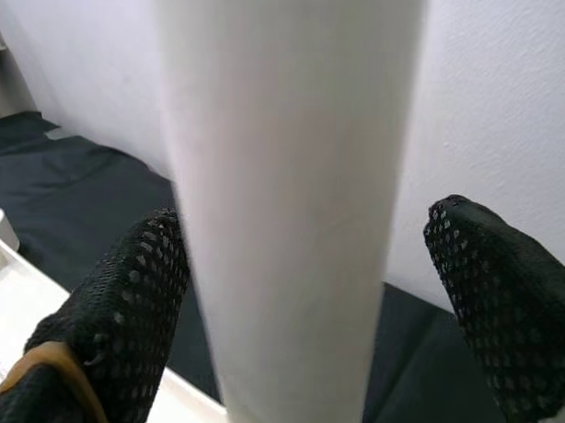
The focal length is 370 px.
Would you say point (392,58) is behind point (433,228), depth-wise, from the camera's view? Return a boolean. False
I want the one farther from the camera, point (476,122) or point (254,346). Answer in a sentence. Point (476,122) is the more distant one.
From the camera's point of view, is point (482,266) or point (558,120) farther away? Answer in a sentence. Point (558,120) is farther.
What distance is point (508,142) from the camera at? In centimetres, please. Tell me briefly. Depth: 25.0 centimetres.
